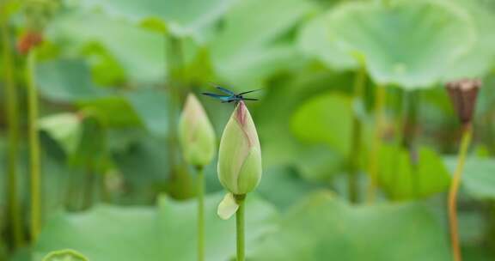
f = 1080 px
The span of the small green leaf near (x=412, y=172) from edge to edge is 0.12 m.
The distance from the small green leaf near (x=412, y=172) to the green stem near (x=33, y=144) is 0.63 m.
